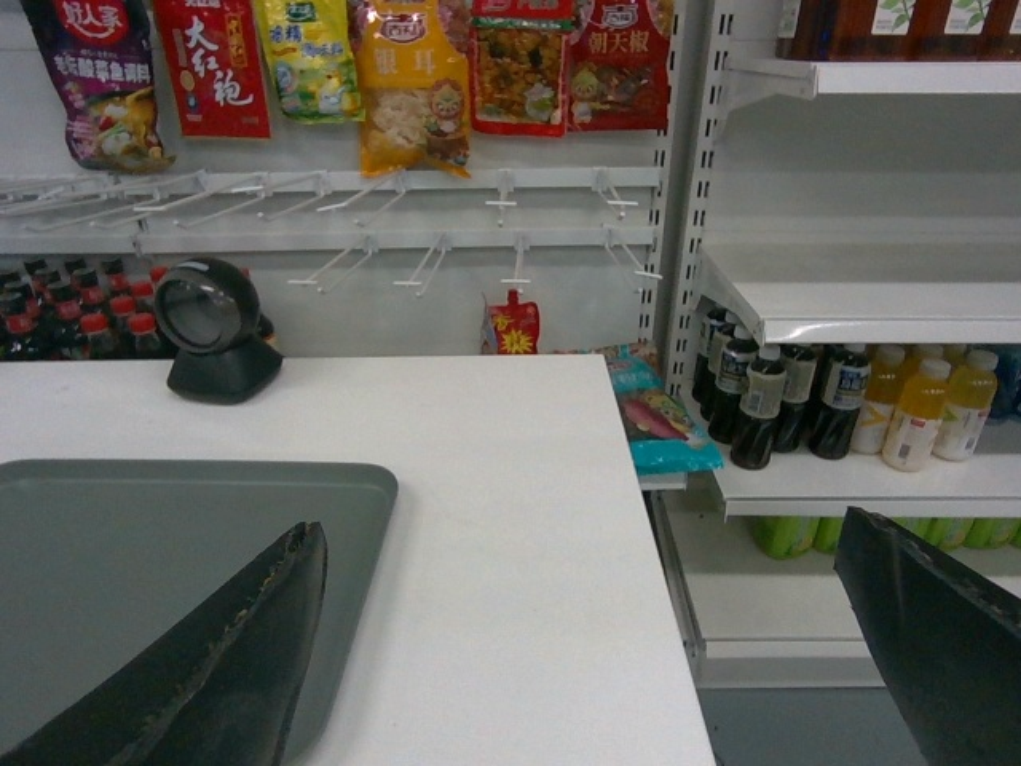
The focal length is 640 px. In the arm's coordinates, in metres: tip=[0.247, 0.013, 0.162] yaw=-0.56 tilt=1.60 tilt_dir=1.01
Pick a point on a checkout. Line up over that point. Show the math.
Checkout: pixel (512, 479)
Where the gripper would land: below the picture
Offset right in the picture ~ -0.020 m
Offset up in the picture ~ 0.342 m
Picture right, in the arm's axes = (cos(yaw), sin(yaw)) = (cos(-0.56), sin(-0.56)) = (0.847, -0.531)
Picture up, in the arm's axes = (-sin(yaw), cos(yaw)) = (0.531, 0.847)
Move = offset right * picture right + offset up * picture up = -0.020 * (0.847, -0.531) + 0.342 * (0.531, 0.847) = (0.165, 0.300) m
New position = tip + move = (0.247, 0.013) + (0.165, 0.300) = (0.412, 0.313) m
Distance to move = sqrt(0.165**2 + 0.300**2) = 0.342 m
Lined up to begin with (within 0.02 m)? 0.342 >= 0.02, so no
